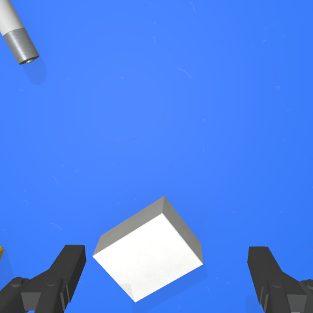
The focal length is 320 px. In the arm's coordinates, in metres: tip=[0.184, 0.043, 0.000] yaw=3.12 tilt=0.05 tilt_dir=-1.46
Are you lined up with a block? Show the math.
Block: pixel (148, 250)
Going straight down, the gripper lands at: (171, 185)
Gap right in the image ≈ -0.015 m
Gap up in the image ≈ -0.038 m
Image right, in the arm's axes = (cos(yaw), sin(yaw)) = (cos(3.12), sin(3.12)) = (-1.000, 0.022)
Image up, in the arm's axes = (-sin(yaw), cos(yaw)) = (-0.022, -1.000)
Move = gap right * image right + gap up * image up = -0.015 * (-1.000, 0.022) + (-0.038) * (-0.022, -1.000) = (0.016, 0.038) m
Target = tip + move = (0.184, 0.043) + (0.016, 0.038) = (0.200, 0.081) m
Length of the move = sqrt(0.016^2 + 0.038^2) = 0.041 m
Lined up (within 0.02 m)? 0.041 >= 0.02, so no
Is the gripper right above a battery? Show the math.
Battery: pixel (12, 30)
Going straight down, the gripper lands at: (171, 185)
Gap right in the image ≈ -0.098 m
Gap up in the image ≈ 0.110 m
Image right, in the arm's axes = (cos(yaw), sin(yaw)) = (cos(3.12), sin(3.12)) = (-1.000, 0.022)
Image up, in the arm's axes = (-sin(yaw), cos(yaw)) = (-0.022, -1.000)
Move = gap right * image right + gap up * image up = -0.098 * (-1.000, 0.022) + 0.110 * (-0.022, -1.000) = (0.096, -0.112) m
Target = tip + move = (0.184, 0.043) + (0.096, -0.112) = (0.280, -0.069) m
Length of the move = sqrt(0.096^2 + (-0.112)^2) = 0.148 m
Lined up (within 0.02 m)? 0.148 >= 0.02, so no
